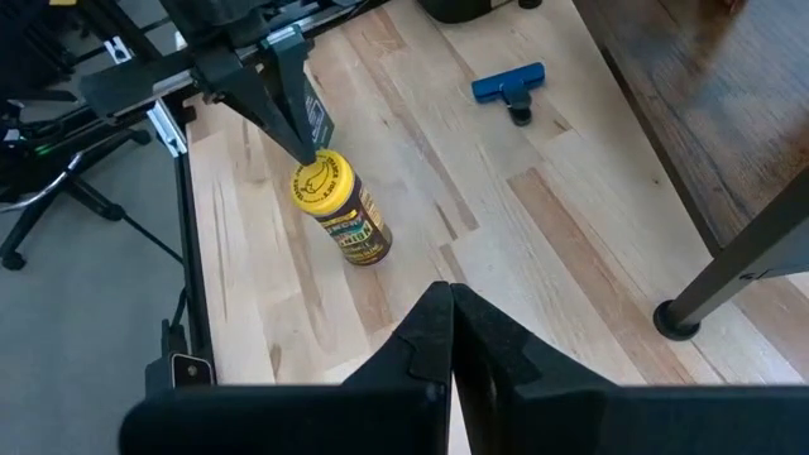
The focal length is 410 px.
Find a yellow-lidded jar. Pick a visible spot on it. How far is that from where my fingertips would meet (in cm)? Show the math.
Where the fingertips would meet: pixel (452, 299), depth ≈ 10.9 cm
Yellow-lidded jar: pixel (330, 195), depth ≈ 29.0 cm
Ahead = object depth - fingertip depth = 29.0 - 10.9 = 18.1 cm
Right of the fingertips ≈ -6.9 cm
Down from the fingertips ≈ -4.3 cm
Straight-line distance = √(ahead² + right² + down²) = √(18.1² + (-6.9)² + (-4.3)²) = 19.8 cm
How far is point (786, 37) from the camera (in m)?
0.265
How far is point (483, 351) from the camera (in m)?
0.071
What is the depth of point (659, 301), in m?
0.311
